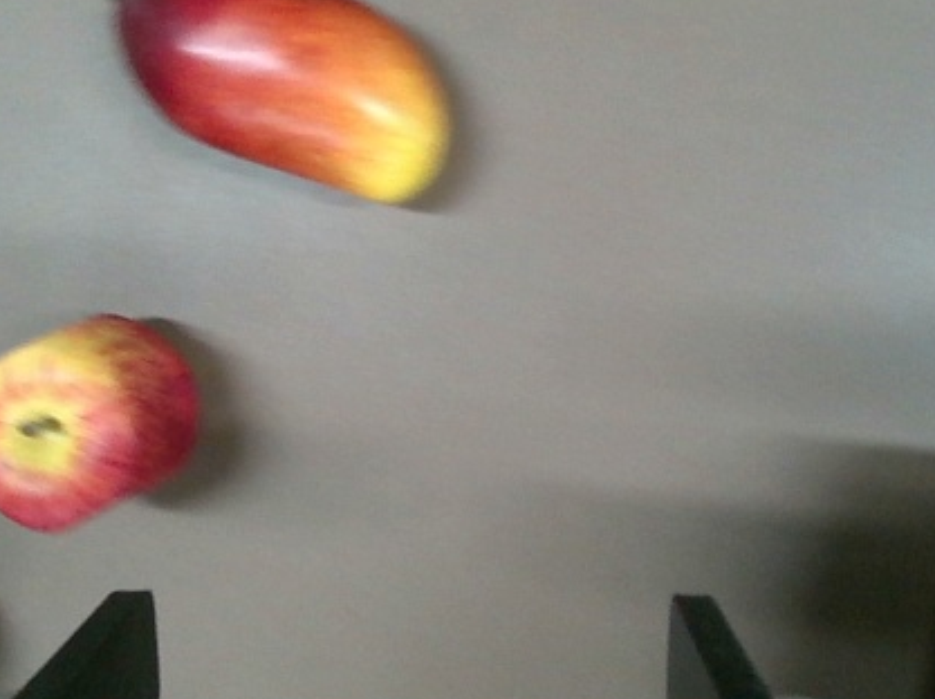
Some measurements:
Input: In the wrist camera image, what side-to-side and up-down translation aligns the tool tip with the apple?
Output: left by 116 mm, up by 16 mm
